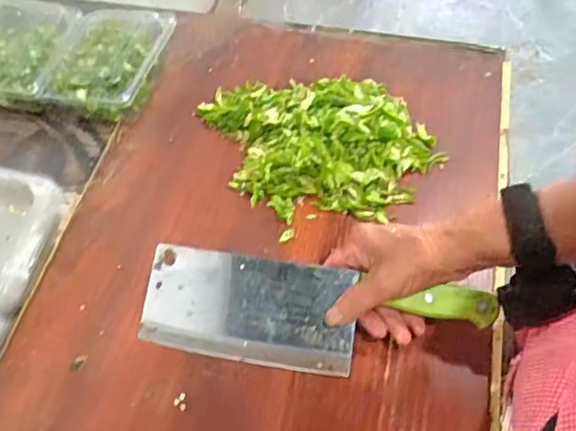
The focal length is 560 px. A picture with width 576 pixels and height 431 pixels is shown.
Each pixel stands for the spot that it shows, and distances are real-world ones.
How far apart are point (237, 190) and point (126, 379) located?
0.204 meters

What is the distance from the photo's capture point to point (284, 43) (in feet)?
2.185

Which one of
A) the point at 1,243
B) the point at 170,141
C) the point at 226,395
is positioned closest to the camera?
the point at 226,395

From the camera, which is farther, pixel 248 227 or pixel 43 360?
pixel 248 227

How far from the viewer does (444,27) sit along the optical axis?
2159mm

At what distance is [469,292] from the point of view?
44.4 cm

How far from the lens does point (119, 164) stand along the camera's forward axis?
1.841 feet

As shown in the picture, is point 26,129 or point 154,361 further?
point 26,129

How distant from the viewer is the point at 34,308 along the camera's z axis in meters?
0.482

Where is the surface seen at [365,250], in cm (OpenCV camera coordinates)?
(6.2, 2.8, 44.6)

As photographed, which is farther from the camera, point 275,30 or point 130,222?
point 275,30

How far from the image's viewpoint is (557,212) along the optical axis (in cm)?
40.3

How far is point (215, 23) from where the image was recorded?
0.689 m

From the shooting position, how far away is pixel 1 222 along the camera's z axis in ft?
1.681

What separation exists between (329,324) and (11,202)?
308mm

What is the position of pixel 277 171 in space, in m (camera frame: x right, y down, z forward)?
(-0.010, -0.043, 0.542)

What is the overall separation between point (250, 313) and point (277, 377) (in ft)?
0.186

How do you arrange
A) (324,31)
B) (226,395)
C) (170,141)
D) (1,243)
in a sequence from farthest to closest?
(324,31), (170,141), (1,243), (226,395)

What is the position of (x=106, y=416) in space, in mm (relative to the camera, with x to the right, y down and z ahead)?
(-143, 159, 439)

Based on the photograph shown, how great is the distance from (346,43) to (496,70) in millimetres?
177

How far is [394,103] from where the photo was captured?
0.597 m

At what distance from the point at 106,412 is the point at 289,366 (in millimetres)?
149

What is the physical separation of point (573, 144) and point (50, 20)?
5.612 ft
